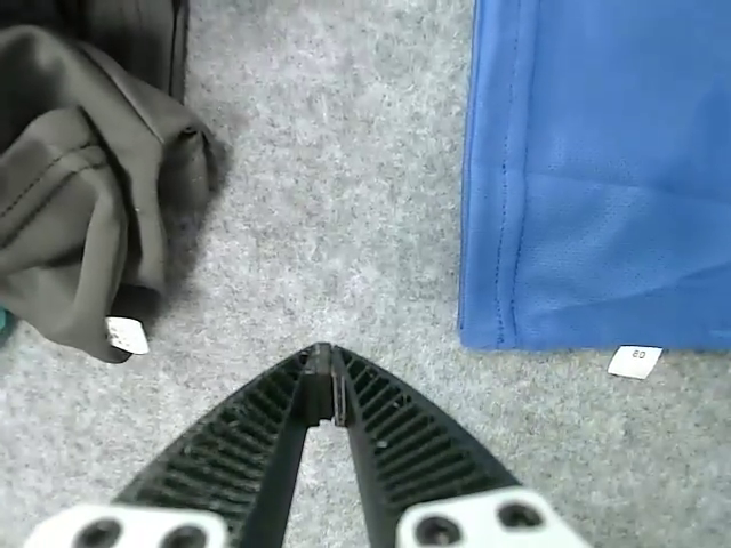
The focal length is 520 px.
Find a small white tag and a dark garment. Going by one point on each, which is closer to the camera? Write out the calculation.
Small white tag: at (633, 362), depth: about 18.7 cm
Dark garment: at (99, 148), depth: about 16.0 cm
Depths: 16.0 < 18.7
Closer: dark garment
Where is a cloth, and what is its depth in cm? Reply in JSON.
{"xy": [597, 194], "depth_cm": 17.1}
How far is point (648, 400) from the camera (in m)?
0.189
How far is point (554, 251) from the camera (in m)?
0.176
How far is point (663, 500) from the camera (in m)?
0.195
